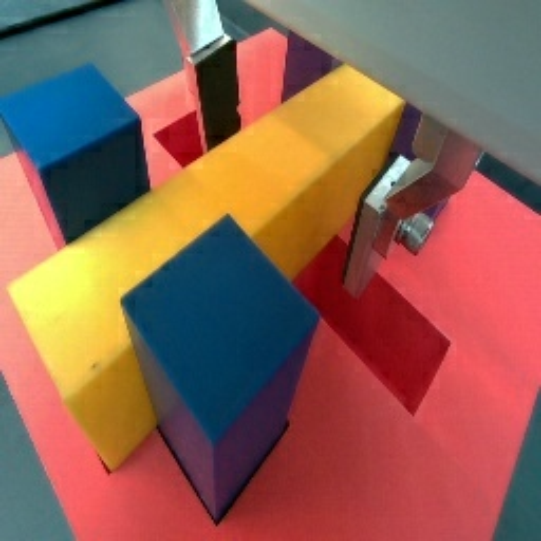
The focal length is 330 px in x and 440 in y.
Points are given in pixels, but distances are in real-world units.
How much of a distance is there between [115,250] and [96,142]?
0.03 meters

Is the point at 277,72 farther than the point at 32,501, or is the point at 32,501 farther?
the point at 277,72

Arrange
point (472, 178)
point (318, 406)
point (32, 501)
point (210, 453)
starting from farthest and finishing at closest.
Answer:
point (472, 178), point (32, 501), point (318, 406), point (210, 453)

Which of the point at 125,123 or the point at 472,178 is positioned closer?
the point at 125,123

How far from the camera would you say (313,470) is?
0.11 metres

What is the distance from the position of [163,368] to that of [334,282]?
12.5cm

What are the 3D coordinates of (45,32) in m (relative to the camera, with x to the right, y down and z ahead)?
(-0.221, -0.180, 0.329)

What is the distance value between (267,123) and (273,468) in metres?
0.10

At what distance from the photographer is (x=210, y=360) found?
6.4 centimetres

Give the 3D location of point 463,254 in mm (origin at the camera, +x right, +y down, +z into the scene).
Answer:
(98, -6, 161)

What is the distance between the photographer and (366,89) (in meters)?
0.16

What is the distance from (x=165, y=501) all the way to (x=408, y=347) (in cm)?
11.5

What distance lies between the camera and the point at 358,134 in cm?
14.5

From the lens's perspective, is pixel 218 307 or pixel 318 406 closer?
pixel 218 307

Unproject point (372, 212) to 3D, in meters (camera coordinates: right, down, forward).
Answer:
(0.037, -0.015, 0.112)

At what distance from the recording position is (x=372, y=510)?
4.04 inches

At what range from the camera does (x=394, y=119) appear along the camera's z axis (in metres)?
0.16

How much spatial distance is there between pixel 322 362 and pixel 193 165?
0.08 m

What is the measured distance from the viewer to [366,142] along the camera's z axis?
150 millimetres

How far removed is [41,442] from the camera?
10.3 cm

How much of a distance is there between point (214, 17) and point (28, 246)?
105mm

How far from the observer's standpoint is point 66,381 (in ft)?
0.27

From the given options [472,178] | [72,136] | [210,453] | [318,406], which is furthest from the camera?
[472,178]
